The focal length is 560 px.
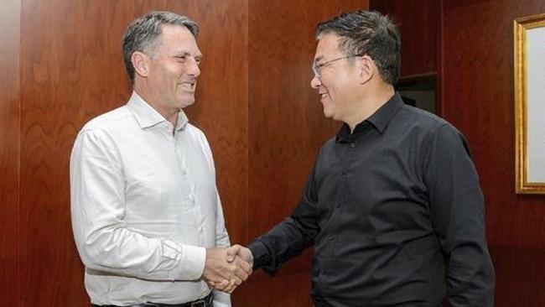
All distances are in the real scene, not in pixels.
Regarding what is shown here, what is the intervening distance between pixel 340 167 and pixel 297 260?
1.47 meters

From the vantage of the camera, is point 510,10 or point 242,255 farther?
point 510,10

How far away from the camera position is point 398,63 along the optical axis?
1851mm

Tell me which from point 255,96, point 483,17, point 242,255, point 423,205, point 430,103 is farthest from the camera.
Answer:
point 430,103

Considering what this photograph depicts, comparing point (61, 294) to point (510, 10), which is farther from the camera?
point (510, 10)

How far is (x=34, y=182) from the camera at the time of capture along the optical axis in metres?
2.11

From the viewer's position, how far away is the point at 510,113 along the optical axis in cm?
329

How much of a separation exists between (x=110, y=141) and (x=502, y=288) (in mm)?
2518

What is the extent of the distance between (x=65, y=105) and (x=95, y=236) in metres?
0.76

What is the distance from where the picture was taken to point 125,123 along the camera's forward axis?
1840 mm

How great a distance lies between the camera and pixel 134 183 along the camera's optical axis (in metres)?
1.73

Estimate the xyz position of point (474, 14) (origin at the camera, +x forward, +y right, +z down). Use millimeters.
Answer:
(3539, 1286, -881)

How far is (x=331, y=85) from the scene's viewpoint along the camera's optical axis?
186 centimetres

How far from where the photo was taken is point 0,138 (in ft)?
6.63

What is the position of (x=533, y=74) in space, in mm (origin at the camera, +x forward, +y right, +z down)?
(3119, 1462, -443)

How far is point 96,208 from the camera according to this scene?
166 cm

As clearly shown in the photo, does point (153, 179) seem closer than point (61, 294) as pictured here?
Yes

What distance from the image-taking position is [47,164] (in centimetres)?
215

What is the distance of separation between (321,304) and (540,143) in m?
1.97

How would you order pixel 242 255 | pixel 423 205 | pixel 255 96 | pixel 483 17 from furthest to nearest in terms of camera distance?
pixel 483 17
pixel 255 96
pixel 242 255
pixel 423 205

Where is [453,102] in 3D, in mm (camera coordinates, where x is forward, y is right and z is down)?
(3666, 1189, -334)

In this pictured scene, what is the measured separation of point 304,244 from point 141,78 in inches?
33.1

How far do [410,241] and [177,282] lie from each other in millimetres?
747
